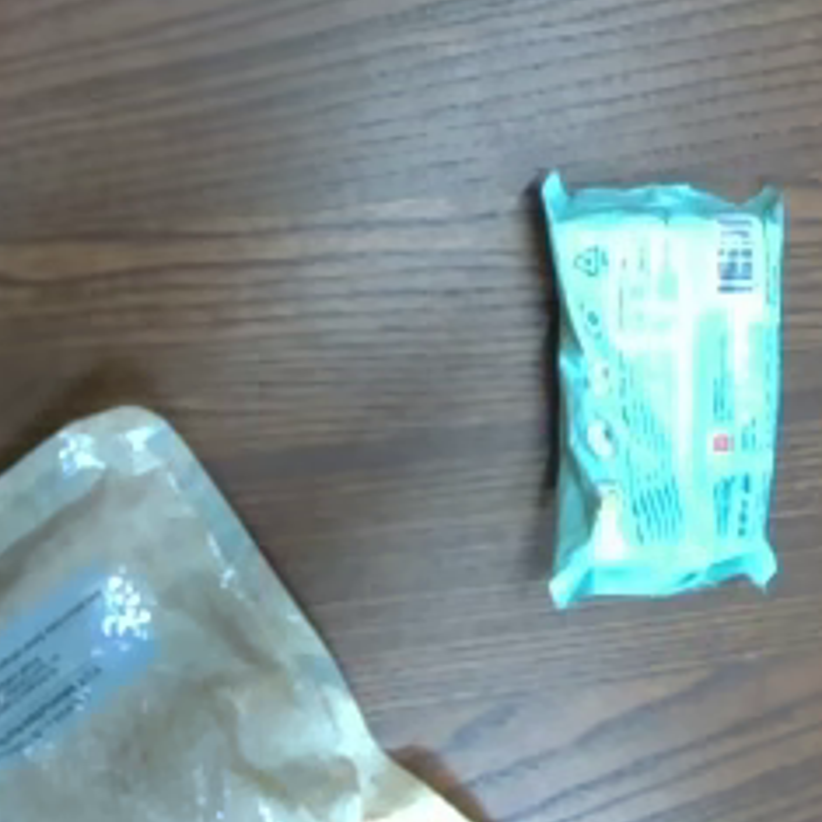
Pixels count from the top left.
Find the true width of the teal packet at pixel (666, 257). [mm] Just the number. 69
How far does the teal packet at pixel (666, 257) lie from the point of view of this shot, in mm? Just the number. 348
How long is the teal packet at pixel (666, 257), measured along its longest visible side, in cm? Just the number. 12.6
